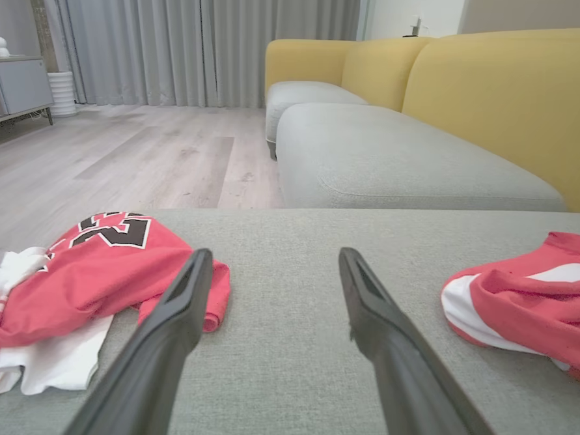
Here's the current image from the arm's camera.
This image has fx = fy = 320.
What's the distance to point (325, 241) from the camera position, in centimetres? About 36.8 cm.
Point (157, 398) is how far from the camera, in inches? About 2.4 in.
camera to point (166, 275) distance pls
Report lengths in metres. About 0.266 m.
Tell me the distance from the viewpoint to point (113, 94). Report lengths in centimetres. About 339.9 cm.
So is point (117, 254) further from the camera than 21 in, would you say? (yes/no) No.
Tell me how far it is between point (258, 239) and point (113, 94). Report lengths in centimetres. About 382.3 cm.
